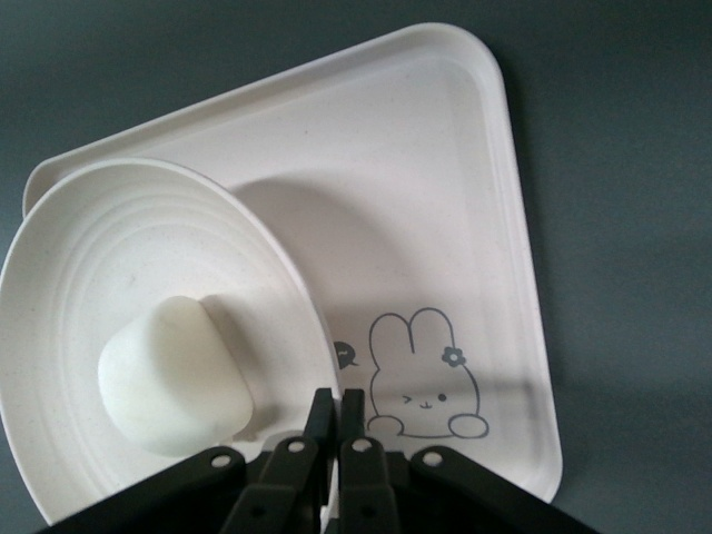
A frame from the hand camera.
Relative to the camera, the tray at [446, 221] sits at a depth of 7.7 in.
Pixel [652, 464] sits 7.0 in from the camera.
Between pixel [692, 52] and the plate at [83, 289], the lens is nearest to pixel [692, 52].
The estimated depth of pixel [73, 77] from the camera is 10.7 in.
Measured from the camera, the rabbit drawing at [425, 373] sits behind pixel [680, 280] by 1.5 in.
From where the picture was taken, pixel [277, 349] is about 7.1 in away.
The straight-line distance between pixel [652, 464] and the tray at [446, 221] is 5.2 in.
The image puts pixel [2, 371] at a depth of 7.3 in.
